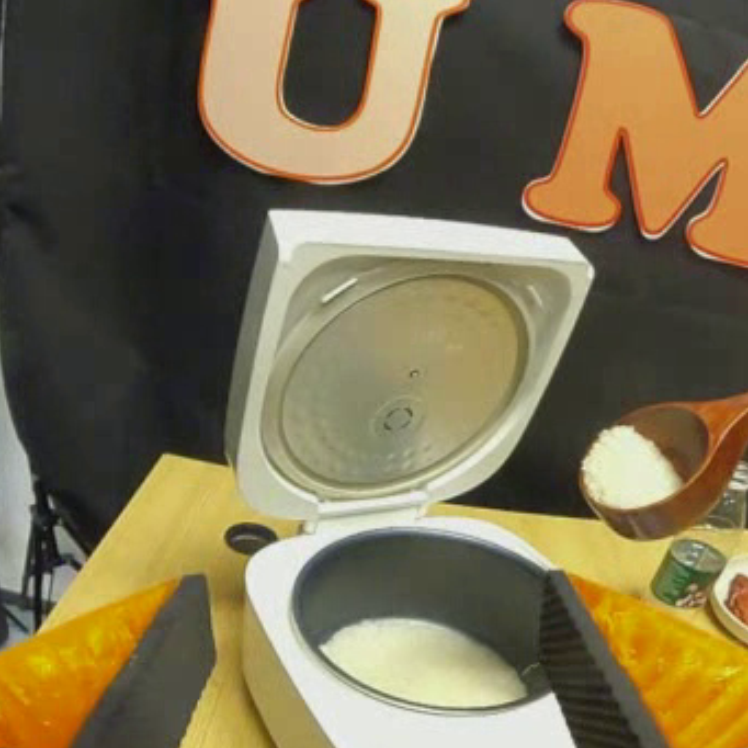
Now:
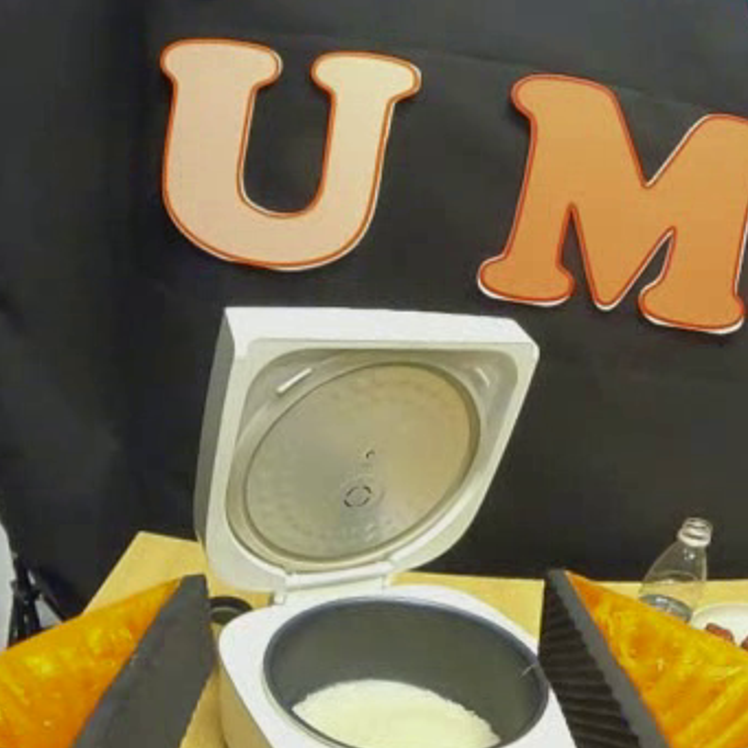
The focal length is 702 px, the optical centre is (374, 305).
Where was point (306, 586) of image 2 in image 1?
[337, 514]
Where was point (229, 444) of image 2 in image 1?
[267, 357]
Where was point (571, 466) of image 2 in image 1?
[616, 395]
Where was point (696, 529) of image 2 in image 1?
[740, 473]
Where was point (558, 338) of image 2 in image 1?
[607, 263]
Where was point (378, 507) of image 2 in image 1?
[417, 432]
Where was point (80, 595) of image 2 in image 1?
[97, 523]
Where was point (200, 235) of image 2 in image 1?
[237, 148]
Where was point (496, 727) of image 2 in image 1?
[526, 677]
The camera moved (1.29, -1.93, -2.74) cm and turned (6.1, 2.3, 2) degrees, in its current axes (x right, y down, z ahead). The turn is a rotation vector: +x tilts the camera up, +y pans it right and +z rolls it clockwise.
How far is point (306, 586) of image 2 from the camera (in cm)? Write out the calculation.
In image 1: (337, 514)
Lens distortion: too large to triangulate
Depth by eye ≈ 50.2 cm
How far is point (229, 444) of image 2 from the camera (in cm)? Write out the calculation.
In image 1: (267, 357)
Lens distortion: too large to triangulate
Depth by eye ≈ 41.2 cm
